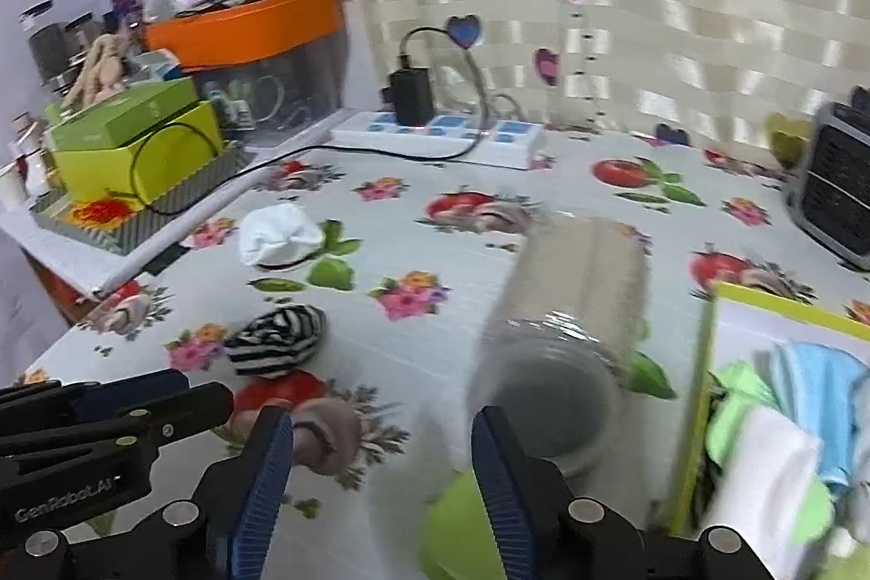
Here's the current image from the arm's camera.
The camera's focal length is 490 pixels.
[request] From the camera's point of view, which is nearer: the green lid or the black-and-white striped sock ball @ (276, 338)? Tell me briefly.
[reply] The closer one is the green lid.
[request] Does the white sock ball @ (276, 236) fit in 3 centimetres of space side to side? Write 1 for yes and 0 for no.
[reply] 0
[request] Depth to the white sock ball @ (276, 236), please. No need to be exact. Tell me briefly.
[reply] Roughly 38 centimetres.
